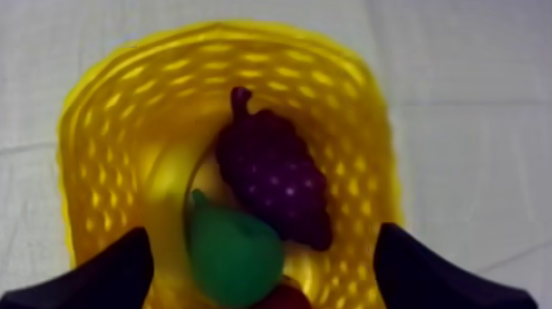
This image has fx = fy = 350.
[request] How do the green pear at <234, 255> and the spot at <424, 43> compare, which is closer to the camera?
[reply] The green pear at <234, 255>
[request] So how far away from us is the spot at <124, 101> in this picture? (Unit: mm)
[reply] 208 millimeters
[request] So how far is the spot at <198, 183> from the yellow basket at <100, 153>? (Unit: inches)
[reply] 3.5 inches
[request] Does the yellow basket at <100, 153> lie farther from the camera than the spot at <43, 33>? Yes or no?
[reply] No
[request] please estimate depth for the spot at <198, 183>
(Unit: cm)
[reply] 26.5 centimeters
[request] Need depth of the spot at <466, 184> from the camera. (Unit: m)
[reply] 0.315 meters
